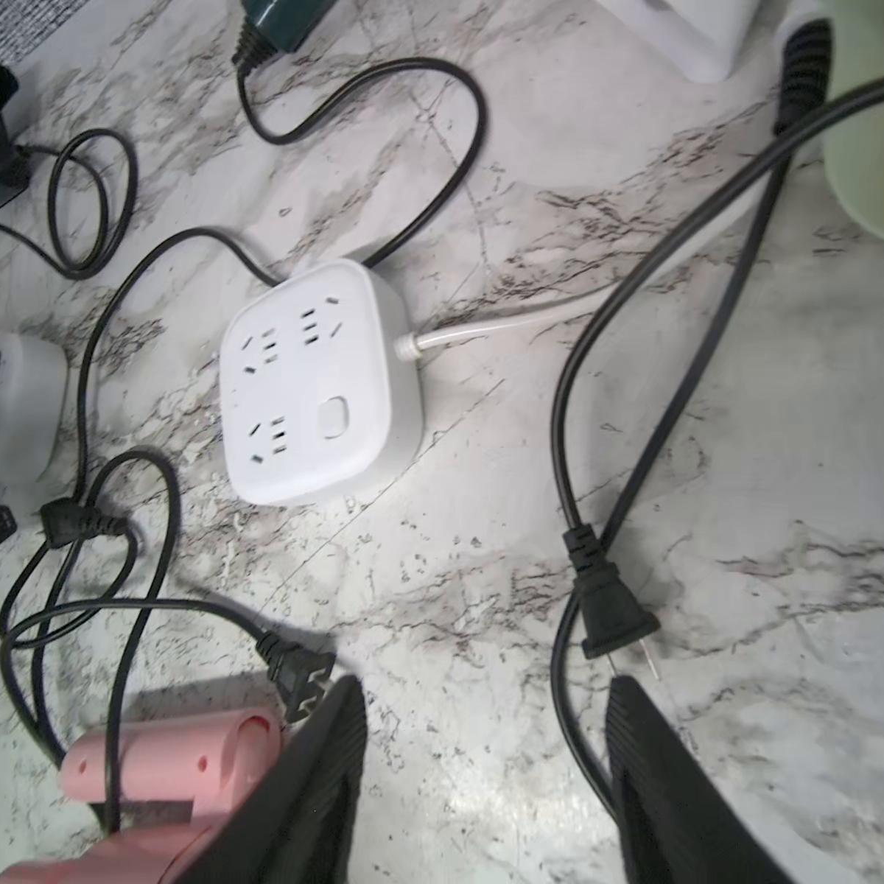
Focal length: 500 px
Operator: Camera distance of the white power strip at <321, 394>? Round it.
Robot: 22 cm
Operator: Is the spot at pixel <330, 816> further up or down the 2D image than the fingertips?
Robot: Down
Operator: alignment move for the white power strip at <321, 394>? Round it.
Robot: Left by 8 cm and up by 0 cm
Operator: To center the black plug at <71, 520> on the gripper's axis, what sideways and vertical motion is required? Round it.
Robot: Left by 26 cm and down by 10 cm
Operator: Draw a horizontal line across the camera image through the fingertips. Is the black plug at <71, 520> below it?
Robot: No
